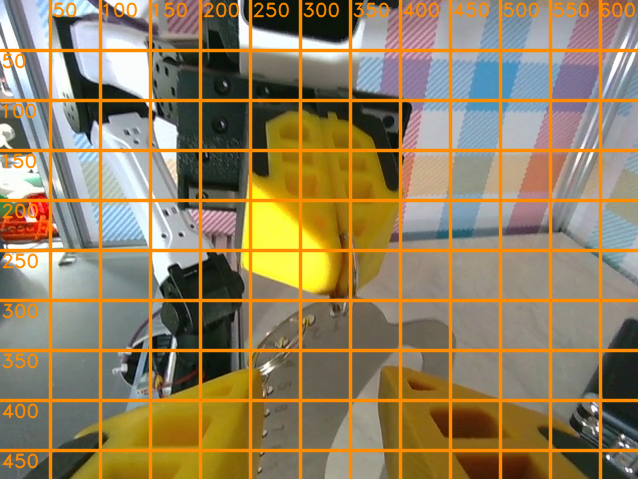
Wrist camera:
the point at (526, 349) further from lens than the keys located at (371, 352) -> Yes
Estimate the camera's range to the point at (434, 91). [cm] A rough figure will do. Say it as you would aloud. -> Seventy-two centimetres
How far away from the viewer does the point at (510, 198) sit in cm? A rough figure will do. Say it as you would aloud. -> Eighty-eight centimetres
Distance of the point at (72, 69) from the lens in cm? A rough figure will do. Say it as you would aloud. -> Forty centimetres
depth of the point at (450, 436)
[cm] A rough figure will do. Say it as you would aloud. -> Seven centimetres
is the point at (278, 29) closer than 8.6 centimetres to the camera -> No
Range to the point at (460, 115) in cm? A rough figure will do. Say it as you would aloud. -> Seventy-five centimetres
